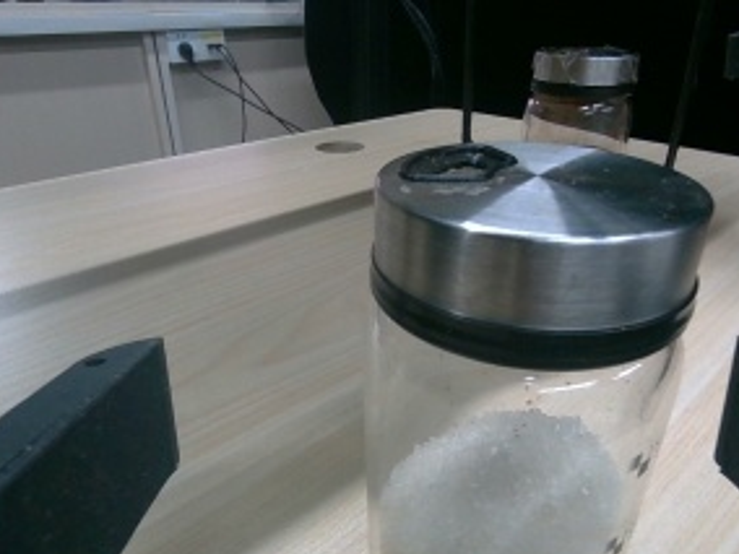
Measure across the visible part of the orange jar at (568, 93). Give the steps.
Physical size ~ 5.5 cm
Endpoints: (532, 89), (630, 101)
Size in the image = sqrt((630 - 532)**2 + (101 - 89)**2) = 99 px
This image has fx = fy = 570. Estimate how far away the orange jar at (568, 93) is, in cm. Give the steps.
Distance = focal length * physical size / size in the image = 570 * 5.5 / 99 = 31.7 cm
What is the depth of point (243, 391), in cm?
23.0
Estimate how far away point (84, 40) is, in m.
1.390
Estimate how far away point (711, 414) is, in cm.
22.0
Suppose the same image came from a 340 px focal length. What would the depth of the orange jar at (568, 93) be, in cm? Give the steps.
Distance = focal length * physical size / size in the image = 340 * 5.5 / 99 = 18.9 cm
